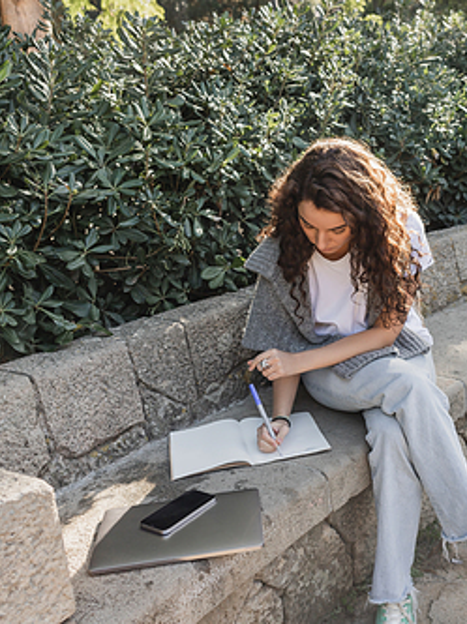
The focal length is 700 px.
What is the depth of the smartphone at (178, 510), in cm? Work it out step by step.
Opposite edges: (149, 532), (208, 493)
Real span across the line of sight: about 17.5 cm
Span in the image = sqrt((208 - 149)^2 + (532 - 493)^2) = 71 px
Depth = focal length * real span / span in the image = 700 * 17.5 / 71 = 172.5 cm
